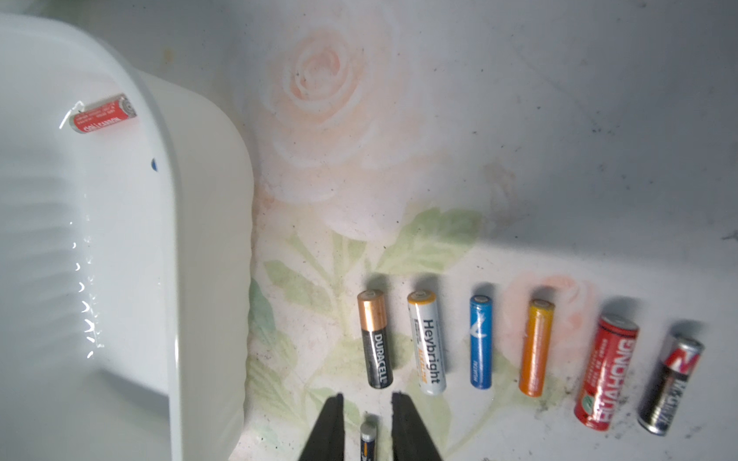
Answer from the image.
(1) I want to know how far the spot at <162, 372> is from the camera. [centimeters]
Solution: Around 20.8 cm.
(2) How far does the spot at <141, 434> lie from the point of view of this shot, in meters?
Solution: Looks like 0.206 m.
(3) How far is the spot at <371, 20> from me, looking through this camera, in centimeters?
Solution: I'd say 13.3 cm.
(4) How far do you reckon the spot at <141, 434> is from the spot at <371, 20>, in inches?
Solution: roughly 11.4 in
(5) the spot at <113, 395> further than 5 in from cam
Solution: Yes.
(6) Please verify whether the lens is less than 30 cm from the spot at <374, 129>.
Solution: Yes.
